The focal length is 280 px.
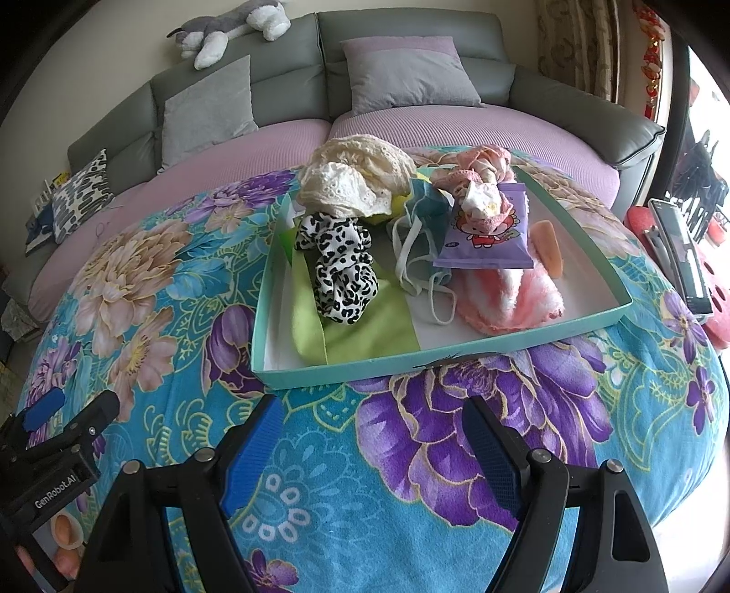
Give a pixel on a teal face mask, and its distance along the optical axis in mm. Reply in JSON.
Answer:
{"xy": [421, 210], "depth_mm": 188}

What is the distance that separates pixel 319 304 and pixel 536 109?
107.1 centimetres

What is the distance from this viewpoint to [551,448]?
5.30 inches

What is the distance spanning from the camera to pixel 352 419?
0.17 meters

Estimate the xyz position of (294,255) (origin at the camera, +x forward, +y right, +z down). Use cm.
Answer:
(20.0, -5.6, -5.0)

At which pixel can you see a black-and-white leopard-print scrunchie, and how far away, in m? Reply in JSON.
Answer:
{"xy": [340, 269], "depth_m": 0.176}

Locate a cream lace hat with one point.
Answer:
[356,182]

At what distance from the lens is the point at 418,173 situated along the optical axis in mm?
208

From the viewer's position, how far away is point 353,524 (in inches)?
4.97

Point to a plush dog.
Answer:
(232, 27)

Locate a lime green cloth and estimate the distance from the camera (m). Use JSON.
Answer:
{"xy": [365, 332], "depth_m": 0.202}

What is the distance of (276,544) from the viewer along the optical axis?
119 mm

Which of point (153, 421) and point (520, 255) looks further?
point (153, 421)

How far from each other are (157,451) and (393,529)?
0.19m

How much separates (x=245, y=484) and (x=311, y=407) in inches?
4.16

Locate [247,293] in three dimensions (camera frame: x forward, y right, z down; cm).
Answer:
(24.8, -11.6, -2.7)

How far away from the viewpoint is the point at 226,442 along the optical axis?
0.08 meters

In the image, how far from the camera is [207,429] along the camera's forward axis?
17.2 centimetres

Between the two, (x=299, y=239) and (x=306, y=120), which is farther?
(x=306, y=120)

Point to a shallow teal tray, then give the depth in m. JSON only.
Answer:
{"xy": [437, 358], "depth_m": 0.168}

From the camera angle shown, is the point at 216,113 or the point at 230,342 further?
the point at 216,113

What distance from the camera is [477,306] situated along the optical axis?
18.9cm

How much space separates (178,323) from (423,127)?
0.60 meters
